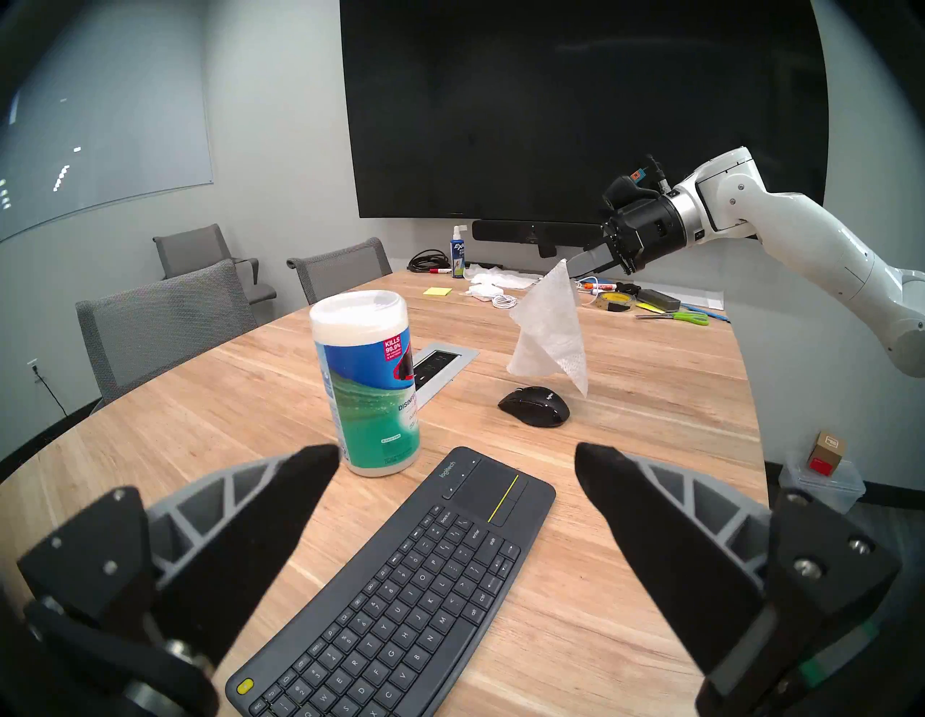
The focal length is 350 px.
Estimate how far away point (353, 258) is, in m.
1.306
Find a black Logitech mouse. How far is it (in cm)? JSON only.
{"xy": [537, 407], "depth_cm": 51.1}
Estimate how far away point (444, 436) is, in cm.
50.3
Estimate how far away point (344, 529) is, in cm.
36.8
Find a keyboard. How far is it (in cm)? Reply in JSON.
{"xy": [380, 645], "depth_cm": 24.6}
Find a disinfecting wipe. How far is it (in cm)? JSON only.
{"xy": [361, 334], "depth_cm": 34.9}
